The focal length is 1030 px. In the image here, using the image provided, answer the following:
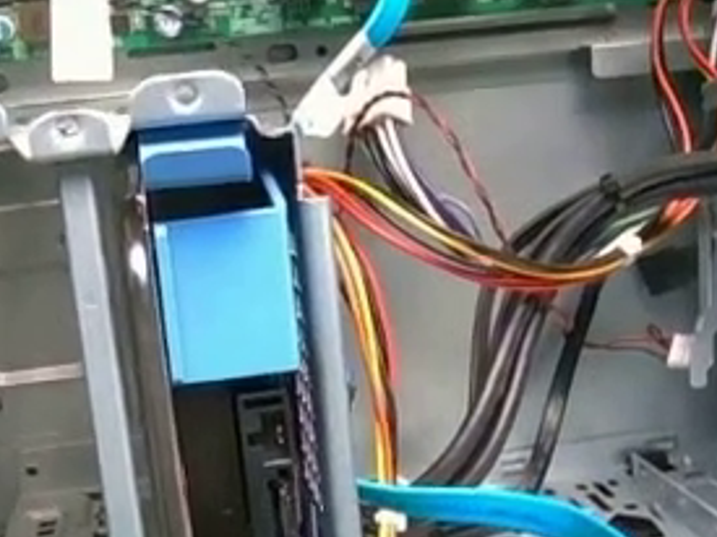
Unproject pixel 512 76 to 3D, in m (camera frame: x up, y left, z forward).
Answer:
(0.059, -0.047, 0.327)

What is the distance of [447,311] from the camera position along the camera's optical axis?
336 mm

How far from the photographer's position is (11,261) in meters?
0.307

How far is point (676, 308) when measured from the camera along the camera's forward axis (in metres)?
0.351

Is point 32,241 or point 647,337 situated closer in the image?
point 32,241

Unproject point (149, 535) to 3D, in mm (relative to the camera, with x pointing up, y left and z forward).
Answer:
(-47, 36, 176)

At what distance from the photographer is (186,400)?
0.166 meters

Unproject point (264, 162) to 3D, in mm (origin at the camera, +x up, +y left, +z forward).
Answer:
(17, 16, 171)

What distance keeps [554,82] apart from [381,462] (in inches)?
5.29

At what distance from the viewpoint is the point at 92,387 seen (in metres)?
0.163

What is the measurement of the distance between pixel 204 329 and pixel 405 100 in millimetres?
156

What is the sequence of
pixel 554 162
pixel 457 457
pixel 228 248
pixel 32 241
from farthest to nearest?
pixel 554 162 → pixel 32 241 → pixel 457 457 → pixel 228 248

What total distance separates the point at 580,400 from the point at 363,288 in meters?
0.125

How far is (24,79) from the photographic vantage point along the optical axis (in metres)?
0.291

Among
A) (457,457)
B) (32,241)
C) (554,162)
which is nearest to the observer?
(457,457)

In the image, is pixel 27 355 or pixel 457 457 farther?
pixel 27 355

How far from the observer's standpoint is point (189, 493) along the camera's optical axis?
17.0 cm

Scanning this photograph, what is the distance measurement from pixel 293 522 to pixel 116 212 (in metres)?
0.060

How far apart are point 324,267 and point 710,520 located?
177 millimetres

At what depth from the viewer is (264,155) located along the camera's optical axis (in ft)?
0.555

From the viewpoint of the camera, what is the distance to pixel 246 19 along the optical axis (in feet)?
0.963

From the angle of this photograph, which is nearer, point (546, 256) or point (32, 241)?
point (546, 256)

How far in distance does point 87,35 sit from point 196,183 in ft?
0.334
